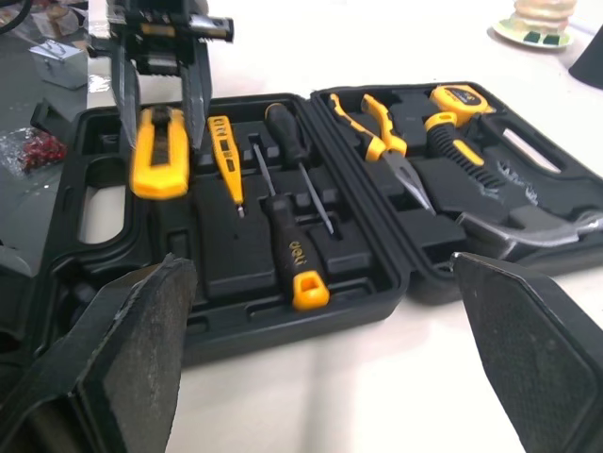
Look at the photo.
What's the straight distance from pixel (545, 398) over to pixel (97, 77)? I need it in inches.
18 inches or so.

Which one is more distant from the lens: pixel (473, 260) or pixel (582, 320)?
That would be pixel (473, 260).

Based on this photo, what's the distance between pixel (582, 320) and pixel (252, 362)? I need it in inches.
Roughly 6 inches.

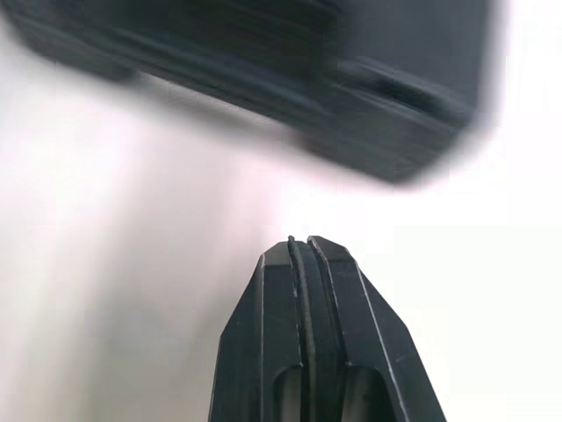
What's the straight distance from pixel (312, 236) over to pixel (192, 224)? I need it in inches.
3 inches or so.

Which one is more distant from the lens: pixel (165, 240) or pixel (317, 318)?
That would be pixel (165, 240).

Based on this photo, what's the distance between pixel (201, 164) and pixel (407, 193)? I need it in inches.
Roughly 4 inches.

